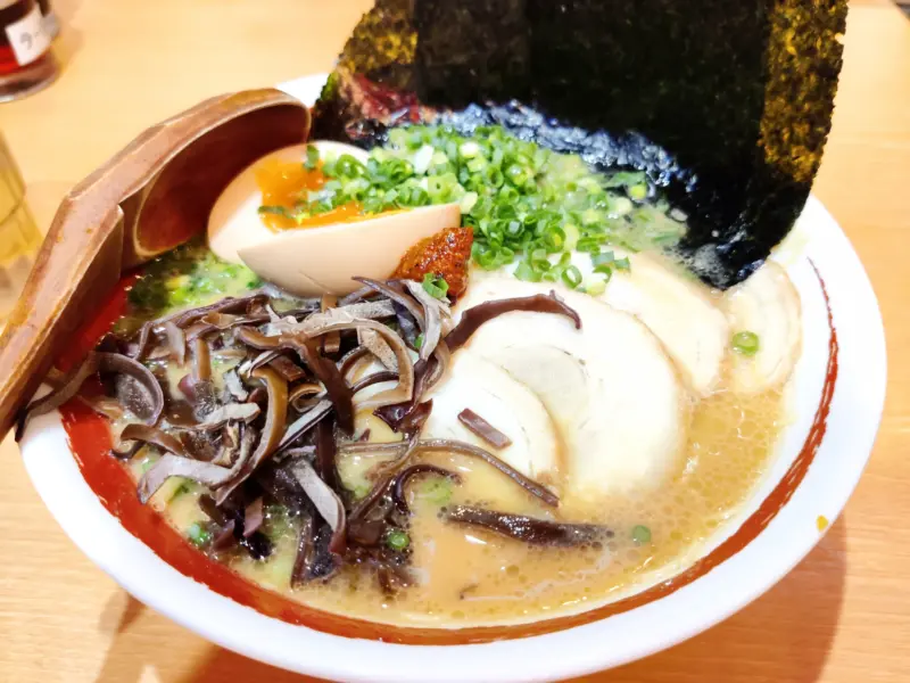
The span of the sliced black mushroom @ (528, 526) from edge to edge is 5 millimetres.
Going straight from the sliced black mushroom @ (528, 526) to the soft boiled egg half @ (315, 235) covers 87 millimetres.
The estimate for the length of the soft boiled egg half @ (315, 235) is 60 millimetres.
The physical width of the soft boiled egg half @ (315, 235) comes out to 38 millimetres.
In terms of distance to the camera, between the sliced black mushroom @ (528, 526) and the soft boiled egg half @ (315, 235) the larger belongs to the soft boiled egg half.
